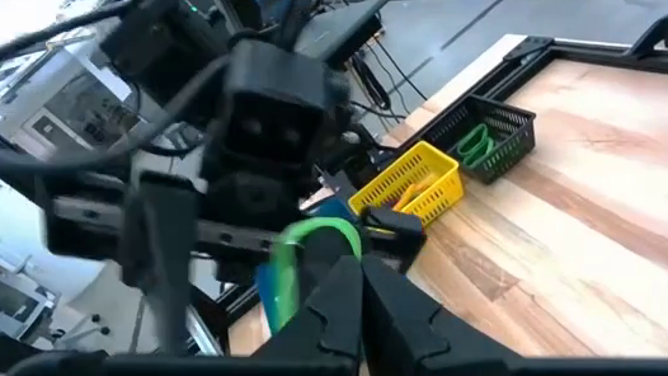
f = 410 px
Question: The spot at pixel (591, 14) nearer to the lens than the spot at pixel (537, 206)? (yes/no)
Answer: no

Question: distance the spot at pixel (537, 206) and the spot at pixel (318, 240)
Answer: 0.416 metres

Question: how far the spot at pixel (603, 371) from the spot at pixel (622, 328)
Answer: 0.415 metres

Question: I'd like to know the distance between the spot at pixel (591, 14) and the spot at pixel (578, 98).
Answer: 2.145 metres

